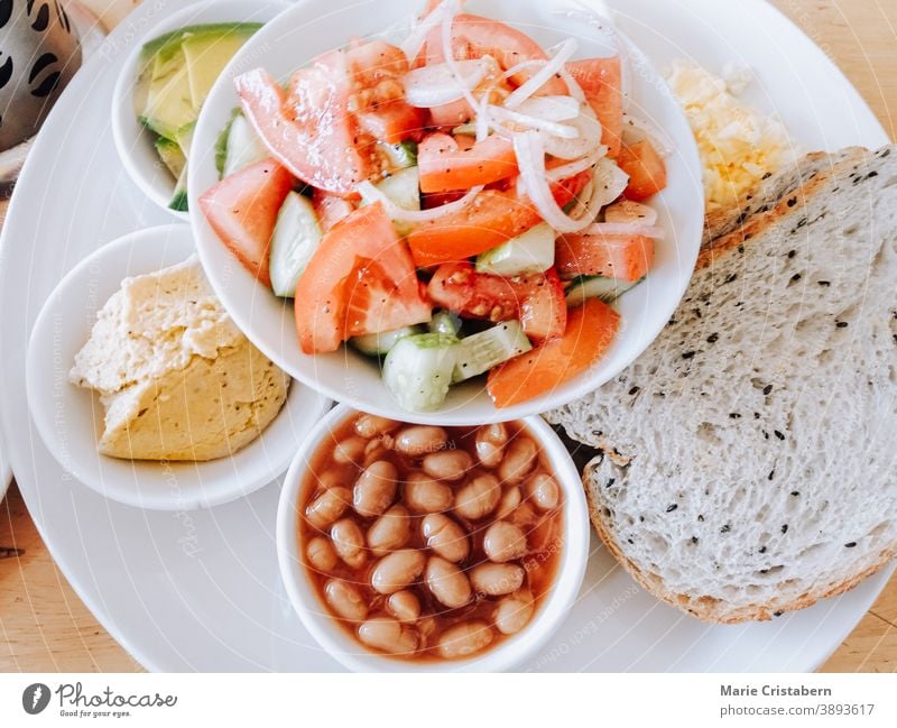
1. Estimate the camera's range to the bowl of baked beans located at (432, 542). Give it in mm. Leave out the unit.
355
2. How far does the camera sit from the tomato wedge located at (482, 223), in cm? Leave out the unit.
30.6
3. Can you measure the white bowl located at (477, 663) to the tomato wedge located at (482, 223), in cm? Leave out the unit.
12.6
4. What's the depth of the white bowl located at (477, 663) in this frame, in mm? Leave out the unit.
349
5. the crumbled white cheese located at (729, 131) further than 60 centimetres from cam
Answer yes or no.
No
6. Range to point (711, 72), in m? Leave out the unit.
0.400
